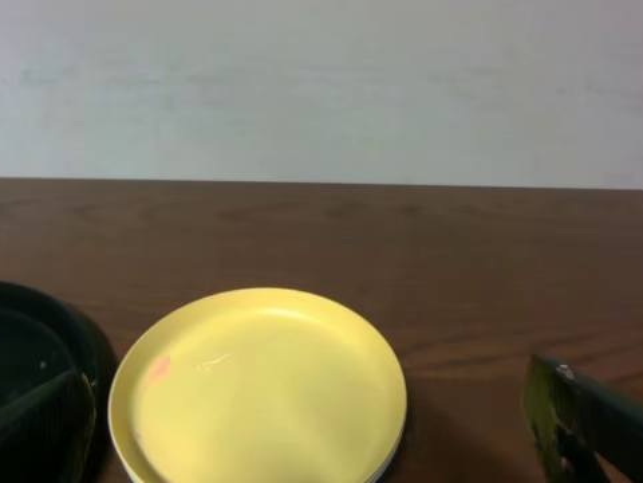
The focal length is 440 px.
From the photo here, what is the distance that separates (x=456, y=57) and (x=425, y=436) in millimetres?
451

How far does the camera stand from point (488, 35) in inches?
21.01

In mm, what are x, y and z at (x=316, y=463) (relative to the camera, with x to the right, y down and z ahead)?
(-3, 131, 256)

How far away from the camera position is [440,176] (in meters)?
0.62

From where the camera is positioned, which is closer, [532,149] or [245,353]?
[245,353]

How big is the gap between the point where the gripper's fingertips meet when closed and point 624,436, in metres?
0.06

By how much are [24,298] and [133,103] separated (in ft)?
1.01

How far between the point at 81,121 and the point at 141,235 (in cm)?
21.5

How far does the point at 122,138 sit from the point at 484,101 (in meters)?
0.49

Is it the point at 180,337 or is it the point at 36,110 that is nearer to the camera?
the point at 180,337

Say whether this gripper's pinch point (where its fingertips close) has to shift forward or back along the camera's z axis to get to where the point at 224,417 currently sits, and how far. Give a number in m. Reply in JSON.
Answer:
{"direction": "forward", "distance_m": 0.185}

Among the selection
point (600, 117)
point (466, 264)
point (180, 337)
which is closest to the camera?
point (180, 337)

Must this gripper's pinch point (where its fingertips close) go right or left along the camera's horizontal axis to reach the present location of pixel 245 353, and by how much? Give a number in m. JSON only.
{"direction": "left", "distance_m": 0.052}

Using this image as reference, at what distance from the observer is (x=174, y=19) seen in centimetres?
51.4

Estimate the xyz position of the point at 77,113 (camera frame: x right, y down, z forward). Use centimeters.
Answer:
(-33.4, -17.5, 57.0)

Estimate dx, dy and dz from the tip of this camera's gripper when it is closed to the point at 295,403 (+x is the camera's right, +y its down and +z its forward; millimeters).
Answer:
(-12, 74, 197)

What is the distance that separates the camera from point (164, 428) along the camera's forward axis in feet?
0.89

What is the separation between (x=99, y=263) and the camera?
0.44 m

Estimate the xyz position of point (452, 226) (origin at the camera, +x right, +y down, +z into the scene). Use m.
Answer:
(0.156, -0.019, 0.531)

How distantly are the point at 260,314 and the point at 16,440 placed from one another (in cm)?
28.8

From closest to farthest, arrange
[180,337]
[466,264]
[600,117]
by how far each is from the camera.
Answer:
[180,337] < [466,264] < [600,117]

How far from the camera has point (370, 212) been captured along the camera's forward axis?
0.56 metres

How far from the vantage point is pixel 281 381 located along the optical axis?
1.004ft

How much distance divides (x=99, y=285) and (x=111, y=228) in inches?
4.76

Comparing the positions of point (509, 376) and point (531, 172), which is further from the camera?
point (531, 172)

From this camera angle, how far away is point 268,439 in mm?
268

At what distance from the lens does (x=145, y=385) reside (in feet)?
0.95
